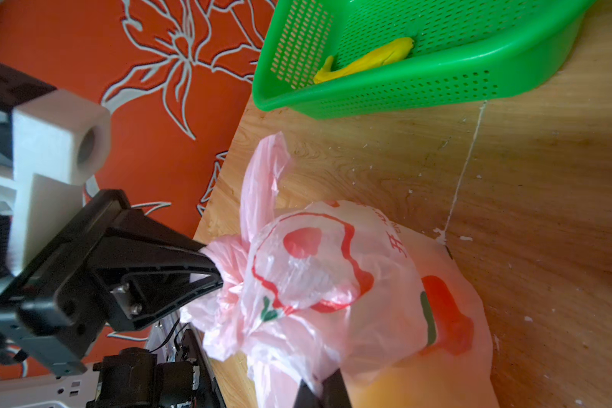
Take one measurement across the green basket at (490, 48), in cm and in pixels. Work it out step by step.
Physical size: about 35.0 cm
Opposite edges: (259, 59), (565, 59)
Size in the image = 565 - 259 = 306 px
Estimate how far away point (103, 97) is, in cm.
51.1
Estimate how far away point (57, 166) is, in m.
0.114
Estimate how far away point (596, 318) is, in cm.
16.0
